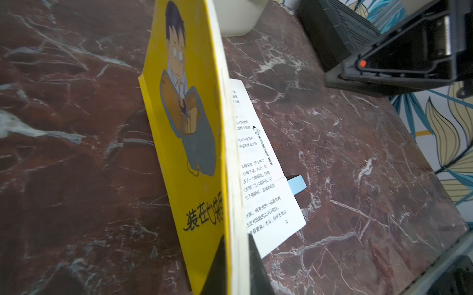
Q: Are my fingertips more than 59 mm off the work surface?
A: Yes
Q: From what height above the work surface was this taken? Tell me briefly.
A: The camera is at 186 mm.
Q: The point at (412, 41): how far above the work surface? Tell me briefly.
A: It's 170 mm up.
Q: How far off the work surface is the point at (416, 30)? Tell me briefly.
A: It's 176 mm up.
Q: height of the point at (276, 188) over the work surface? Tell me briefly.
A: Its height is 26 mm.
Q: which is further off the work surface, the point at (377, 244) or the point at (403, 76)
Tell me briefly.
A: The point at (403, 76) is higher.
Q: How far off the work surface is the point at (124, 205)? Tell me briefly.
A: Its height is 0 mm.
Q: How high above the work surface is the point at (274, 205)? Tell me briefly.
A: Its height is 26 mm.
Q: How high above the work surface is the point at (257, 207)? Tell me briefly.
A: Its height is 27 mm.
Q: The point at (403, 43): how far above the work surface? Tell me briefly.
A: It's 165 mm up.
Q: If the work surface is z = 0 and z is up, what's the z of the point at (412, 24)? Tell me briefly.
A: It's 177 mm up.
